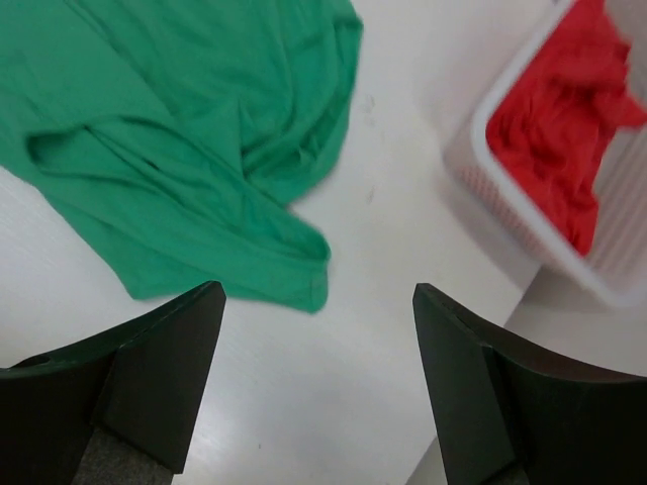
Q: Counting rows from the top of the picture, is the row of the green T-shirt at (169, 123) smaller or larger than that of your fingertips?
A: Smaller
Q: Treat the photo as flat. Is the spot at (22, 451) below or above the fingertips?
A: Below
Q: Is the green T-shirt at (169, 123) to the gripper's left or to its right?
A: Left
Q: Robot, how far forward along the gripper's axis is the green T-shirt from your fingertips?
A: 20.1 cm
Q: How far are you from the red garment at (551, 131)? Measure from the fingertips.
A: 35.9 cm
